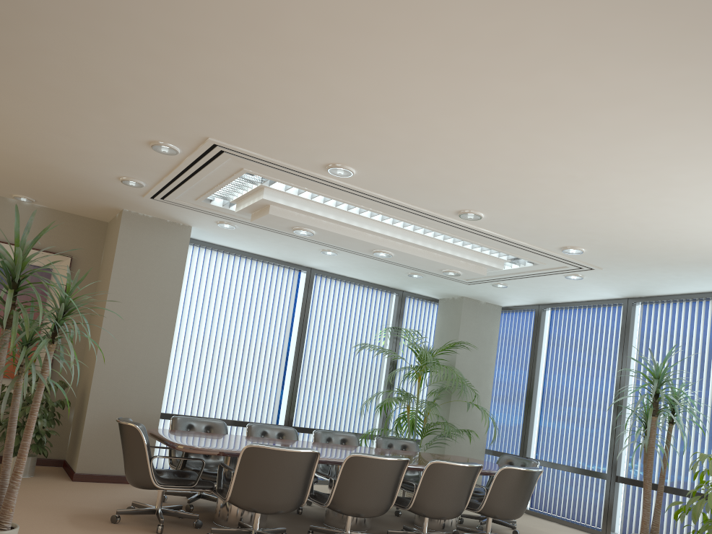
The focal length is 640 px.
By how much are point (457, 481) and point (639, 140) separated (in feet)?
10.7

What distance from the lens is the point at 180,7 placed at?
3.21 meters

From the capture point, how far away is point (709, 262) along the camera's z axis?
20.1 feet

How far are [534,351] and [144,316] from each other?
5509mm

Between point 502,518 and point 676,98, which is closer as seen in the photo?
point 676,98

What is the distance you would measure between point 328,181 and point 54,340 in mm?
2662

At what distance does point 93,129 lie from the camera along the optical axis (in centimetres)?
498

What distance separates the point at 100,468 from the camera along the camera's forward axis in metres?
6.83

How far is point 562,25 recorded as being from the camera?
2.91 meters

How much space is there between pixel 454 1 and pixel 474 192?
240cm

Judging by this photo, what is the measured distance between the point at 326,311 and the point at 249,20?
6422 mm

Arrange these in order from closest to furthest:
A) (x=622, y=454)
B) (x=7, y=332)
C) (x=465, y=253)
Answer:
1. (x=7, y=332)
2. (x=465, y=253)
3. (x=622, y=454)

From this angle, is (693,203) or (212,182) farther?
(212,182)

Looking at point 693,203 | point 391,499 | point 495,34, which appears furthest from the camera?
point 391,499

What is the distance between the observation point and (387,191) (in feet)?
17.8

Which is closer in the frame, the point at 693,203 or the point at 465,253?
the point at 693,203

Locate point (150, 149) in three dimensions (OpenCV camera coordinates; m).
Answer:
(-1.64, -0.93, 5.22)

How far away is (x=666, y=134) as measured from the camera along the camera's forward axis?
12.3 feet

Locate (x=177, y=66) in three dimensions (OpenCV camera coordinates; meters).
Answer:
(-1.02, -1.14, 3.79)

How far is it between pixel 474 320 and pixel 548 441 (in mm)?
2099

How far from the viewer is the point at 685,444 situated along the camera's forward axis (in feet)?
23.4

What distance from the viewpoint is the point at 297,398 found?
29.5ft

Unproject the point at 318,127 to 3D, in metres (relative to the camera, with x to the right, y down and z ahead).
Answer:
(-0.25, -0.92, 4.34)
